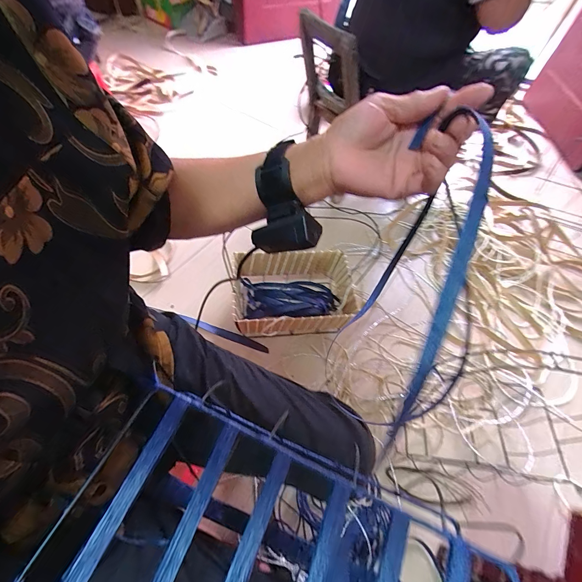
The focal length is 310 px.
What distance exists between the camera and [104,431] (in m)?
0.276

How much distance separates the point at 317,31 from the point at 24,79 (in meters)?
0.949

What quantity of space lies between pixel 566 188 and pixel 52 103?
162.0cm

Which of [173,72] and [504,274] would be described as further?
[173,72]

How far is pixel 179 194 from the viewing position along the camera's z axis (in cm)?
34.2

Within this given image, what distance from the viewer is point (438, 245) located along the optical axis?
1.139 m

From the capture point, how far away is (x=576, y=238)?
1.168 metres

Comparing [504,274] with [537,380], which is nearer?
[537,380]

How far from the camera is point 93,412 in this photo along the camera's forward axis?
27.0cm

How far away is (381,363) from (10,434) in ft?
2.475

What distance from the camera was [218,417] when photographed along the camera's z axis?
0.801 feet

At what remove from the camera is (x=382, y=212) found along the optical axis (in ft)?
4.057

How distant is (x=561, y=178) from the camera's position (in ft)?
3.979

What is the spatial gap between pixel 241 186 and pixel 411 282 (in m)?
0.876

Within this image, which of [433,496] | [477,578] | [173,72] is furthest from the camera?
[173,72]

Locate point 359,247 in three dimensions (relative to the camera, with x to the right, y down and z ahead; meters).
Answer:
(0.245, -0.154, 1.098)

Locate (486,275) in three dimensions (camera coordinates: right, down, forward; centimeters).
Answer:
(68.0, -5.5, 106.8)

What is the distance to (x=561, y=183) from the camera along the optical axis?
3.958 feet

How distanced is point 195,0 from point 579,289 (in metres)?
2.668

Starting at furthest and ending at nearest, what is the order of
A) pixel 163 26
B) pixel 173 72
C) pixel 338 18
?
pixel 163 26 → pixel 173 72 → pixel 338 18

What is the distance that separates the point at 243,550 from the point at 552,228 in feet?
4.480

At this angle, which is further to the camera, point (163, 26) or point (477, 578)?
point (163, 26)

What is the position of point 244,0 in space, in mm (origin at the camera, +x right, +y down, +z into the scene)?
(-285, -1759, 1857)
